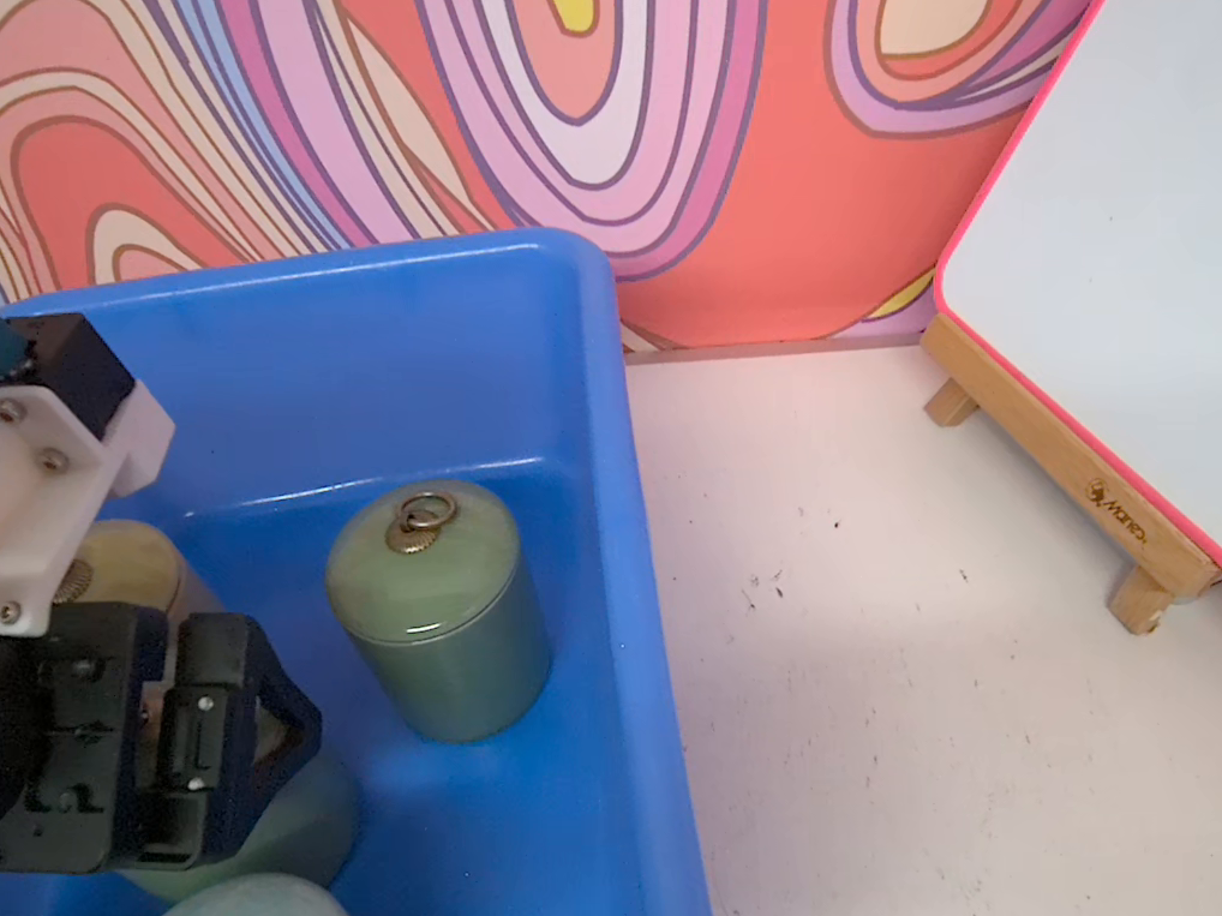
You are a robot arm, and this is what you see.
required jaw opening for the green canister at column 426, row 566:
7.2 cm
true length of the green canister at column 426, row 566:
11.0 cm
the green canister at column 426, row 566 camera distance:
32.4 cm
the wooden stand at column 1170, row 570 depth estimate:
36.6 cm
